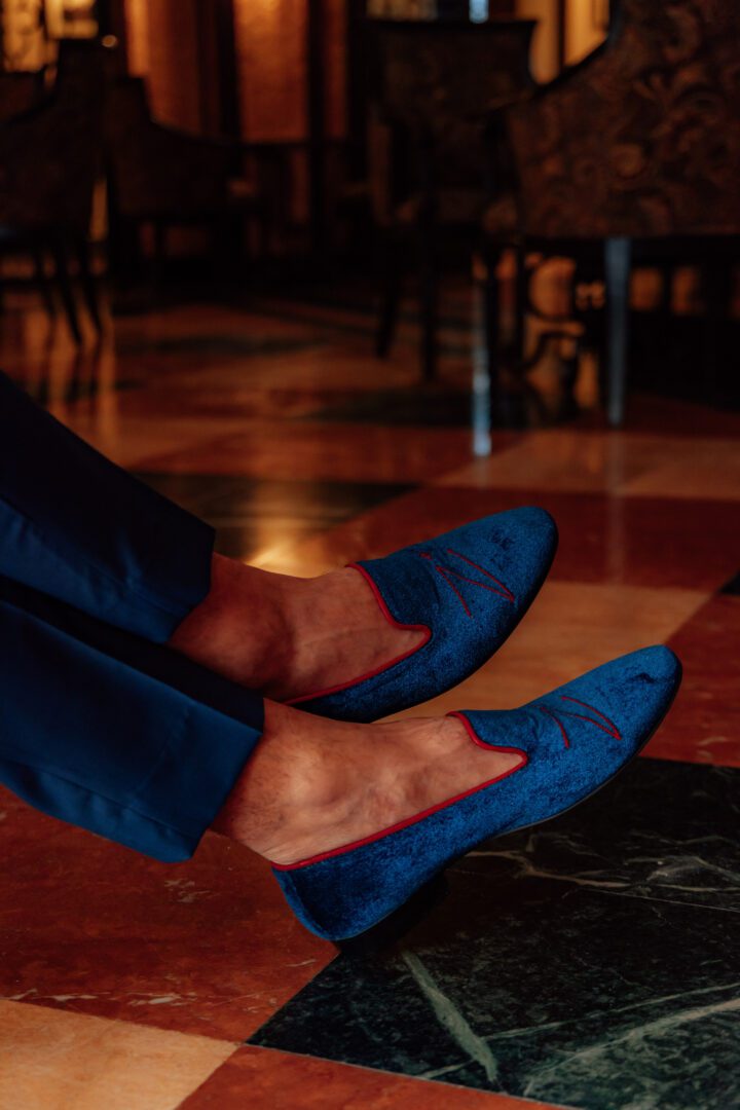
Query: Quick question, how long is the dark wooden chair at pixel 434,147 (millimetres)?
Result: 762 mm
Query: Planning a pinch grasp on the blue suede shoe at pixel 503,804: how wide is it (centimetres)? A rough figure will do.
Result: 9 cm
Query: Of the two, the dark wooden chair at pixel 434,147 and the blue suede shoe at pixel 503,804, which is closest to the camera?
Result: the blue suede shoe
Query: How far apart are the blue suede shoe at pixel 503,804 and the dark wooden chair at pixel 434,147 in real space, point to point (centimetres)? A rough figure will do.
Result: 308 cm
